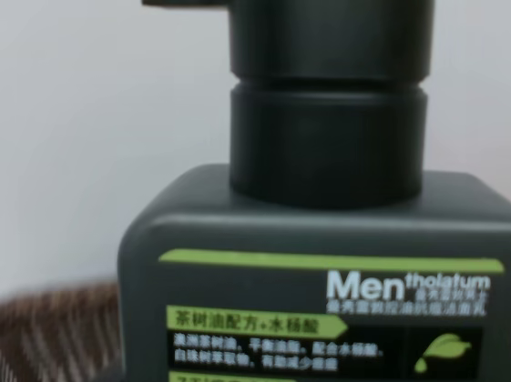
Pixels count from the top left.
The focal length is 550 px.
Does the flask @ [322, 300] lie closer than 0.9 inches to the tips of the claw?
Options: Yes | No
No
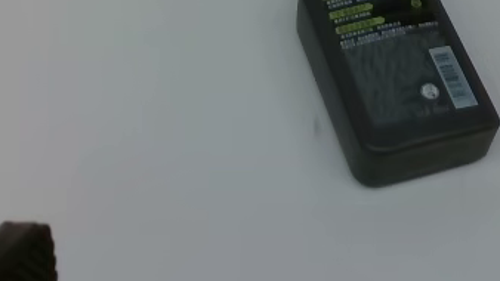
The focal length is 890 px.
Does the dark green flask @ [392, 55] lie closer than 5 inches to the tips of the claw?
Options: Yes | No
No
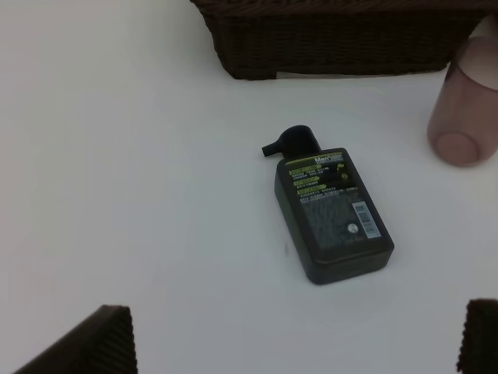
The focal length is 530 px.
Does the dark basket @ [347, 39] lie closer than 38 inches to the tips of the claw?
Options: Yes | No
Yes
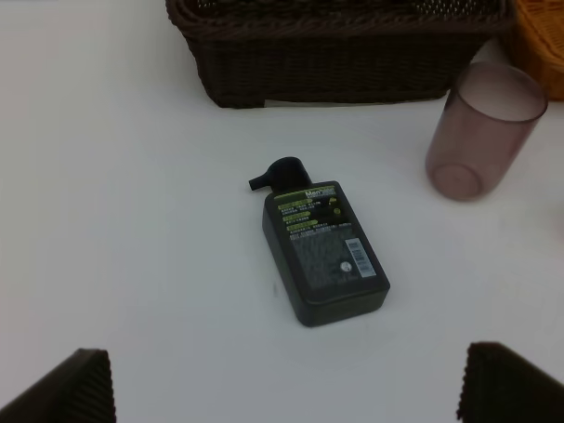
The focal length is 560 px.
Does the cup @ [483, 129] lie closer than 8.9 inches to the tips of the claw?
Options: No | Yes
No
